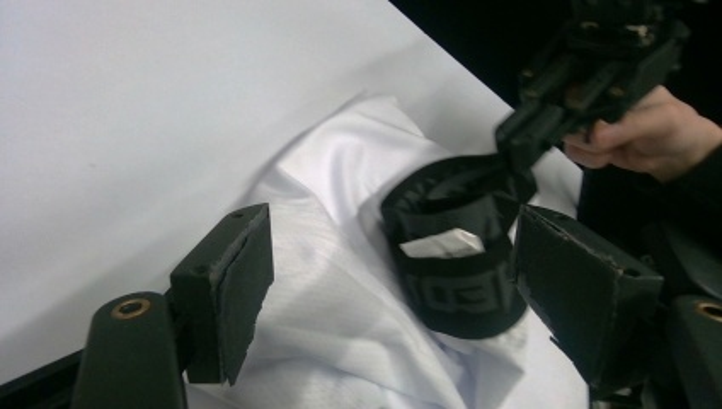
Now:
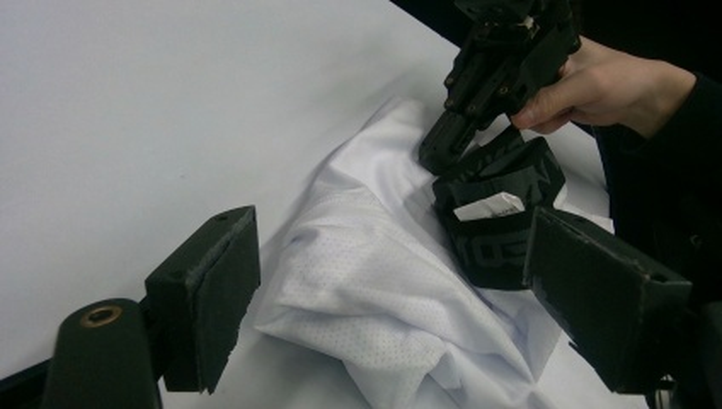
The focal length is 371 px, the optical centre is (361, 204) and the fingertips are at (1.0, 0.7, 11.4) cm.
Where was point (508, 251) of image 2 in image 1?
[462, 296]
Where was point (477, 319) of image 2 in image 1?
[422, 366]
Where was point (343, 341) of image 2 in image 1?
[259, 391]
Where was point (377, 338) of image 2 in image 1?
[301, 387]
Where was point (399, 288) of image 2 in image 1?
[335, 329]
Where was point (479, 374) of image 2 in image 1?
out of view
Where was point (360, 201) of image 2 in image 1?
[303, 216]
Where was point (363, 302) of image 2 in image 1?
[288, 345]
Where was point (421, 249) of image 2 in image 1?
[369, 279]
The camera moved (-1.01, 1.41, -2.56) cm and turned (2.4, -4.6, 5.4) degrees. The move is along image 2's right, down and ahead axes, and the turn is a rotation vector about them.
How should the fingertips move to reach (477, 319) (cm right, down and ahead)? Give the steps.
In image 1: (422, 366)
Lens distortion: small
With the camera's turn undone = (422, 366) rotated by (-2.4, 4.6, -5.4) degrees = (471, 380)
Shift in y = 380 − 319 = 61 px
Pixels from centre = 380 − 204 = 176 px
Depth = (focal length × move down − pixels from centre × move ahead) ÷ shift = (371 × 1.41 − 176 × (-2.56)) ÷ 61 = (523.11 − (-450.56)) ÷ 61 = 973.67 ÷ 61 = 16.0 cm
Right of the camera = (x − centre x) × depth ÷ focal length = (477 − 361) × 16.0 ÷ 371 = 5.0 cm
Down from the camera = (y − centre y) × depth ÷ focal length = (319 − 204) × 16.0 ÷ 371 = 5.0 cm
From the fingertips = (right, down, depth) − fingertips = (5.0, 5.0, 16.0) − (1.0, 0.7, 11.4) = (4.0, 4.3, 4.6) cm
Is that point where the fingertips would close? no
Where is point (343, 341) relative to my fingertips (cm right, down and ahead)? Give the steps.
In image 1: (259, 391)
Lens distortion: small
With the camera's turn undone = (259, 391) rotated by (-2.4, 4.6, -5.4) degrees = (307, 415)
Shift in y = 415 − 341 = 74 px
Pixels from centre = 415 − 204 = 211 px
Depth = (focal length × move down − pixels from centre × move ahead) ÷ shift = (371 × 1.41 − 211 × (-2.56)) ÷ 74 = (523.11 − (-540.16)) ÷ 74 = 1063.27 ÷ 74 = 14.4 cm
Right of the camera = (x − centre x) × depth ÷ focal length = (343 − 361) × 14.4 ÷ 371 = -0.7 cm
Down from the camera = (y − centre y) × depth ÷ focal length = (341 − 204) × 14.4 ÷ 371 = 5.3 cm
From the fingertips = (right, down, depth) − fingertips = (-0.7, 5.3, 14.4) − (1.0, 0.7, 11.4) = (-1.7, 4.6, 3.0) cm
Is that point where the fingertips would close? no
